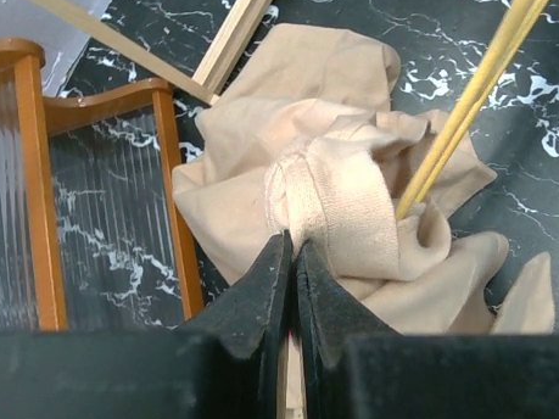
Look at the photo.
the spot at column 535, row 52 depth: 0.41m.
the spot at column 535, row 52 to the spot at column 274, row 102 straight line: 0.24m.
range to the spot at column 210, row 102: 0.48m.
closer to viewer the spot at column 256, row 309 vs the spot at column 261, row 124: The spot at column 256, row 309.
